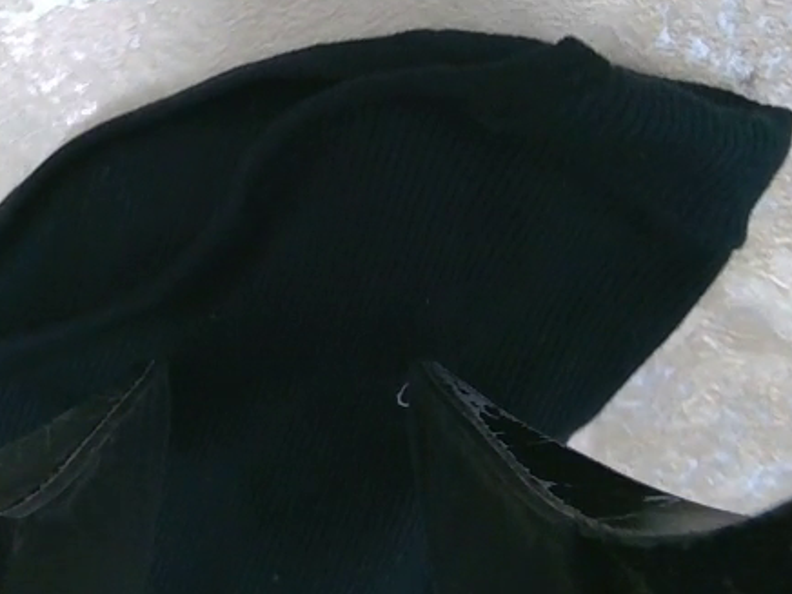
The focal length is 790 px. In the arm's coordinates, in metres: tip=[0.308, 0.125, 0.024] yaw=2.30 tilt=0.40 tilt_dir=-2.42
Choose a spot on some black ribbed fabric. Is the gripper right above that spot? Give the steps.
Black ribbed fabric: pixel (453, 198)
Spot straight below the gripper: (286, 344)
Error right in the image ~ 0.031 m
Error up in the image ~ 0.031 m
Image right, in the arm's axes = (cos(yaw), sin(yaw)) = (cos(2.30), sin(2.30)) = (-0.666, 0.746)
Image up, in the arm's axes = (-sin(yaw), cos(yaw)) = (-0.746, -0.666)
Move = error right * image right + error up * image up = 0.031 * (-0.666, 0.746) + 0.031 * (-0.746, -0.666) = (-0.044, 0.002) m
New position = tip + move = (0.308, 0.125) + (-0.044, 0.002) = (0.264, 0.127) m
Distance to move = sqrt((-0.044)**2 + 0.002**2) = 0.044 m
Lined up (within 0.02 m)? 0.044 >= 0.02, so no
